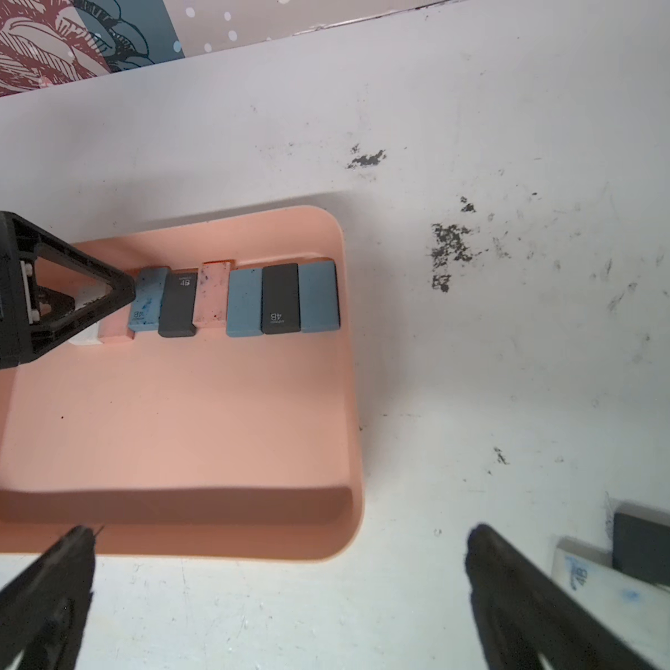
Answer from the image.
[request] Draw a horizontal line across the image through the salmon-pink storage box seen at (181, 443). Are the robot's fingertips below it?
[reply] yes
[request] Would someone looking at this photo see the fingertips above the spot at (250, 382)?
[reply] no
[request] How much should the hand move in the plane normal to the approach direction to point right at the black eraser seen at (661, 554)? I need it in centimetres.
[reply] 17.8 centimetres to the right, 7.8 centimetres down
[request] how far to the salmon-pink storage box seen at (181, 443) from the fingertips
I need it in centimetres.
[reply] approx 16.9 centimetres
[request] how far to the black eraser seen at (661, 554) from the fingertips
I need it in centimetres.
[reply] approx 20.1 centimetres
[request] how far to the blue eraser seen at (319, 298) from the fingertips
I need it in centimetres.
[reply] approx 17.0 centimetres
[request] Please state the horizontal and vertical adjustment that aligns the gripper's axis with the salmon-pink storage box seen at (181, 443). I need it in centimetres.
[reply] 6.8 centimetres to the left, 8.5 centimetres down
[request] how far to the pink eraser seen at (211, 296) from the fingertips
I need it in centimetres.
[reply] approx 19.3 centimetres
